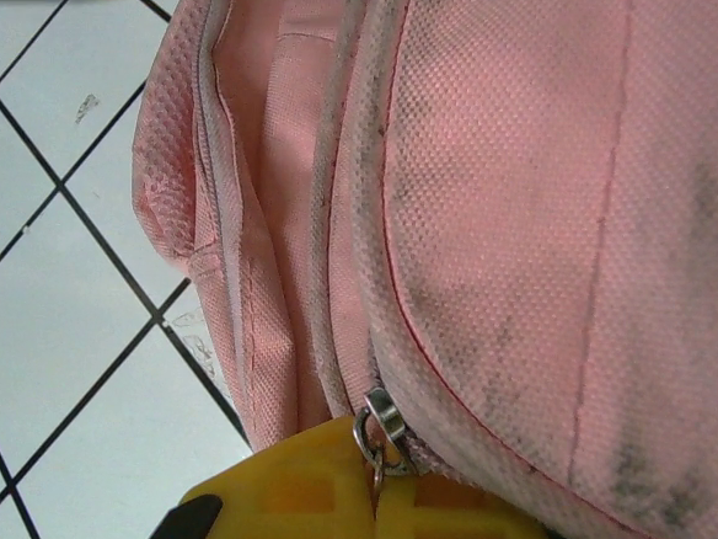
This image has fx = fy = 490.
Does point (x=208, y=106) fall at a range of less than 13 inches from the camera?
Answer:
Yes
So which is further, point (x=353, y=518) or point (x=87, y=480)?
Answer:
point (x=87, y=480)
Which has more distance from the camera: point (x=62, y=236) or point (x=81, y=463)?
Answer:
point (x=62, y=236)
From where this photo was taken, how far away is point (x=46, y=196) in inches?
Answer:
9.7
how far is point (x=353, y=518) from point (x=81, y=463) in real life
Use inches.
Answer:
7.5
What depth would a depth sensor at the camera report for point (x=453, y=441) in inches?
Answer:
2.7
